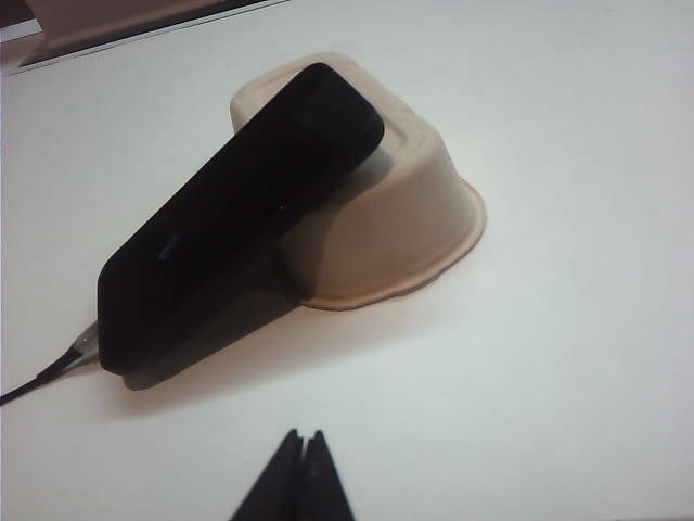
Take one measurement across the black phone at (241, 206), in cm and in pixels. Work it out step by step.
Actual size: about 16.0 cm
Opposite edges: (100, 345), (358, 92)
Apparent size = sqrt((358 - 100)^2 + (345 - 92)^2) = 361 px
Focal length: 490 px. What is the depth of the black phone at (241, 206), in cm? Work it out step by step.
Distance from the camera = focal length * actual size / apparent size = 490 * 16.0 / 361 = 21.7 cm
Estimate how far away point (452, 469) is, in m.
0.170
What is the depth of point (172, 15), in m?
0.637
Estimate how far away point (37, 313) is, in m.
0.283
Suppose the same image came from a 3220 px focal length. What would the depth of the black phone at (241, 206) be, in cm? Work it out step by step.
Distance from the camera = focal length * actual size / apparent size = 3220 * 16.0 / 361 = 142.7 cm
